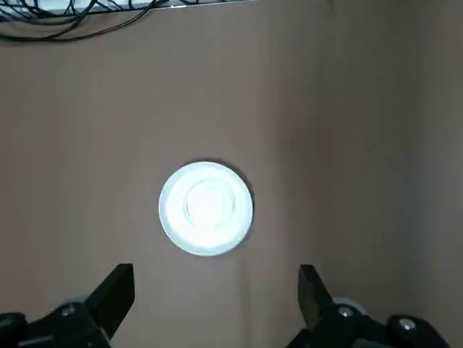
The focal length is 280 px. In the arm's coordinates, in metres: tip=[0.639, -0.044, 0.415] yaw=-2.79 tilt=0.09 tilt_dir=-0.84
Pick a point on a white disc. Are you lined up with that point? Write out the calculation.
White disc: pixel (205, 199)
Spot straight below the gripper: (238, 194)
Gap right in the picture ~ -0.068 m
Gap up in the picture ~ -0.009 m
Picture right, in the arm's axes = (cos(yaw), sin(yaw)) = (cos(-2.79), sin(-2.79)) = (-0.939, -0.344)
Picture up, in the arm's axes = (-sin(yaw), cos(yaw)) = (0.344, -0.939)
Move = gap right * picture right + gap up * picture up = -0.068 * (-0.939, -0.344) + (-0.009) * (0.344, -0.939) = (0.061, 0.032) m
New position = tip + move = (0.639, -0.044) + (0.061, 0.032) = (0.700, -0.012) m
Distance to move = sqrt(0.061**2 + 0.032**2) = 0.069 m
Lined up (within 0.02 m)? 0.069 >= 0.02, so no
